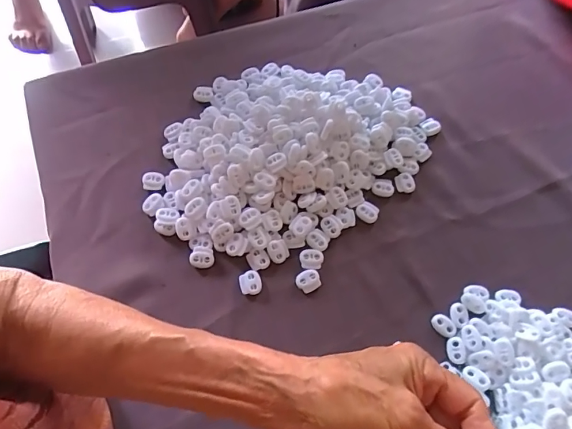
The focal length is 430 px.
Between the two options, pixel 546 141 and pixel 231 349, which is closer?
pixel 231 349

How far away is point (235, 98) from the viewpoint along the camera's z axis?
465mm

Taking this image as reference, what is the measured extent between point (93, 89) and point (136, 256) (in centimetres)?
19.8

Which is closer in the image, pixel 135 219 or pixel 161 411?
pixel 161 411

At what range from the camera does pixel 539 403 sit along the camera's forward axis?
0.338 meters

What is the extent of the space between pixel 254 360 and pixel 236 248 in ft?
0.546

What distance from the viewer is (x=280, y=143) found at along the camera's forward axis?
1.413 feet

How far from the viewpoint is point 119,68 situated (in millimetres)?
498

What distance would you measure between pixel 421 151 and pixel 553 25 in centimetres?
27.2

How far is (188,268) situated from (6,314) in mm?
162

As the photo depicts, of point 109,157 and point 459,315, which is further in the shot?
point 109,157

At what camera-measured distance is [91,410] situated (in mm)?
329

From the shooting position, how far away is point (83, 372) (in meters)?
0.270

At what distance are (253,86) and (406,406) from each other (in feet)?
1.198

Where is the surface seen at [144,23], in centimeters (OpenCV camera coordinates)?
(-38.7, -52.2, 117.7)

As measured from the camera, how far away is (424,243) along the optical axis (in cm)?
41.8

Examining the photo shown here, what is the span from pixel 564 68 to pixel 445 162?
206mm

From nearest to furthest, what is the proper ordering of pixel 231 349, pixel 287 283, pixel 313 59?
pixel 231 349 → pixel 287 283 → pixel 313 59

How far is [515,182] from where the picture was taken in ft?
1.469

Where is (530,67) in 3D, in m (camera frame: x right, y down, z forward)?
(0.287, -0.173, 0.506)

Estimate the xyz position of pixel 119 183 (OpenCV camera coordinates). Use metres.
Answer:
(-0.168, -0.031, 0.434)

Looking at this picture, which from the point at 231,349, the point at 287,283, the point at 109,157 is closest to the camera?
the point at 231,349

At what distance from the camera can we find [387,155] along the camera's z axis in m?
0.446
